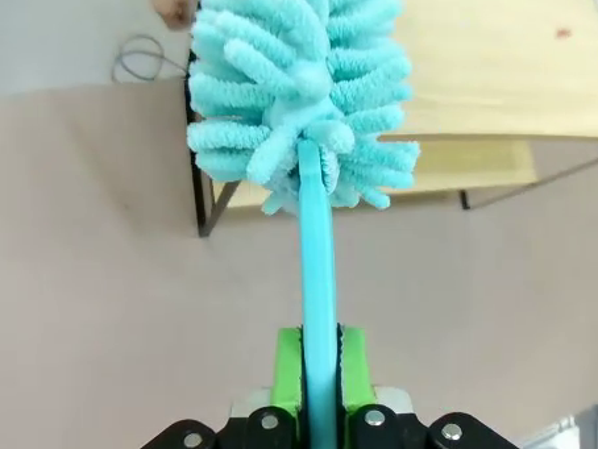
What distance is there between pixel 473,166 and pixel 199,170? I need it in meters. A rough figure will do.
Roughly 0.34 meters
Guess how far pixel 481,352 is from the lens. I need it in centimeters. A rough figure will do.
Roughly 67 centimeters
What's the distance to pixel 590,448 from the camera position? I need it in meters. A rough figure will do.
Roughly 1.75 meters
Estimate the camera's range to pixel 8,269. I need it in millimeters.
Roughly 511 millimeters
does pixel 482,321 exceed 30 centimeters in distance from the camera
Yep
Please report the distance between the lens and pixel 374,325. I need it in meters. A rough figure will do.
Roughly 0.63 meters
